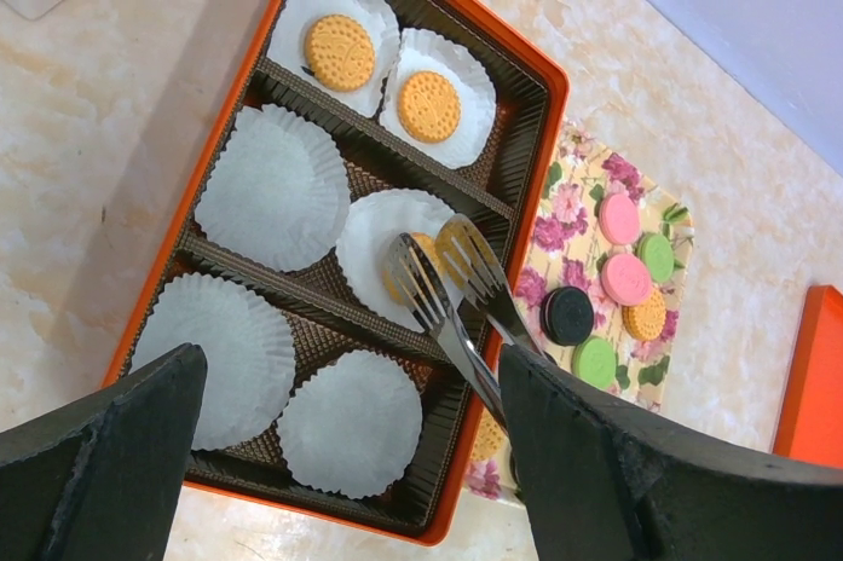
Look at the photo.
In this image, would the orange cookie @ x=428, y=97 be right or left of the floral tray @ x=592, y=174?
left
Sideways direction to move the gripper away from the black cookie @ x=566, y=311?
left
To line up with the pink cookie @ x=624, y=272, should the gripper slide right or left?
right
Is advancing the gripper 0.07 metres too little to take its fingertips up to the black cookie @ x=566, y=311? Reply YES or NO.
YES
On screen, must the floral tray @ x=592, y=174 move down or up to reach the black cookie @ x=566, y=311?
down
